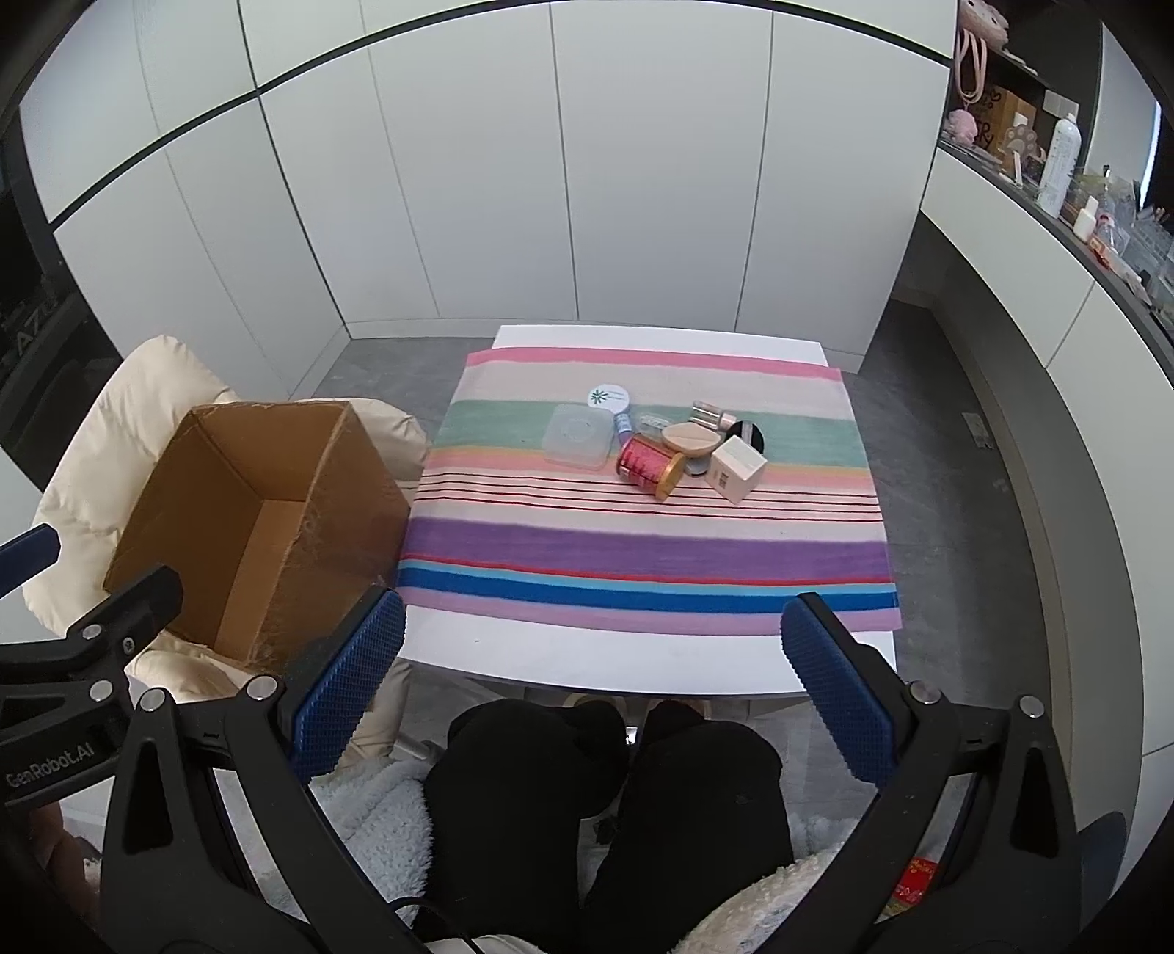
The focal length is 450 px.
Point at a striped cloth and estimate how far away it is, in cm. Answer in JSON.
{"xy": [511, 534], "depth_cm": 50.6}
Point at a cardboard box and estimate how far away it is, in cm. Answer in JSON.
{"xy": [275, 508], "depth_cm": 57.7}
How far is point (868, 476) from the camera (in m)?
0.52
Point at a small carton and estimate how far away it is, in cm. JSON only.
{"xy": [735, 465], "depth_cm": 48.4}
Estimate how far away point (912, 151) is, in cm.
66.5
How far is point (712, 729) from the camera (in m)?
0.34
